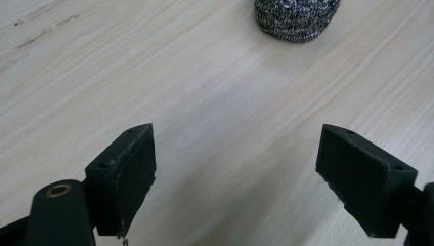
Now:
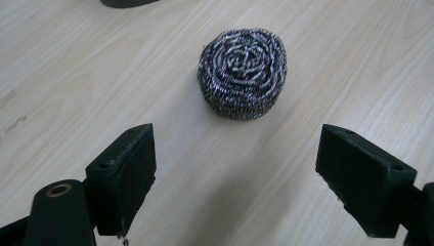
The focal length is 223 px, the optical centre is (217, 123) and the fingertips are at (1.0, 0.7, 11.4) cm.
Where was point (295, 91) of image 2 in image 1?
[343, 27]
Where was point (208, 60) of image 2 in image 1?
out of view
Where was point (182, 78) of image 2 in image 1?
[237, 1]
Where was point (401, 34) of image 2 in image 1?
out of view
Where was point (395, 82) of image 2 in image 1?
out of view
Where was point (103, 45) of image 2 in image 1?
out of view
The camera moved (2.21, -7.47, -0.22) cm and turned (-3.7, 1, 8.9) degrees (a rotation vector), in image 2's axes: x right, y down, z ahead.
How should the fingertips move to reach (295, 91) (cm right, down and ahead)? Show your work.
In image 1: (343, 27)
Lens distortion: small
With the camera's turn undone = (343, 27) rotated by (3.7, -1, -8.9) degrees = (324, -8)
Parallax in y = -8 - 91 = -99 px
Pixels from centre = -8 - 123 = -131 px
Depth = (focal length * move down - pixels from centre * move ahead) / parallax = (223 * (-7.47) - (-131) * (-0.22)) / (-99) = (-1665.81 - 28.82) / (-99) = -1694.63 / (-99) = 17.1 cm
Right of the camera = (x - centre x) * depth / focal length = (295 - 217) * 17.1 / 223 = 6.0 cm
Down from the camera = (y - centre y) * depth / focal length = (91 - 123) * 17.1 / 223 = -2.5 cm
From the fingertips = (right, down, depth) - fingertips = (6.0, -2.5, 17.1) - (1.0, 0.7, 11.4) = (5.0, -3.2, 5.7) cm
Between the fingers? no
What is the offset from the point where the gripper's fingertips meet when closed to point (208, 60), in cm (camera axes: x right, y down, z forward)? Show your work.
In image 1: out of view, so can't triangulate
Depth by eye ≈ 13.9 cm
Right of the camera = (x - centre x) * depth / focal length = (208 - 217) * 13.9 / 223 = -0.6 cm
Down from the camera = (y - centre y) * depth / focal length = (60 - 123) * 13.9 / 223 = -3.9 cm
From the fingertips = (right, down, depth) - fingertips = (-0.6, -3.9, 13.9) - (1.0, 0.7, 11.4) = (-1.6, -4.6, 2.5) cm
Between the fingers? no
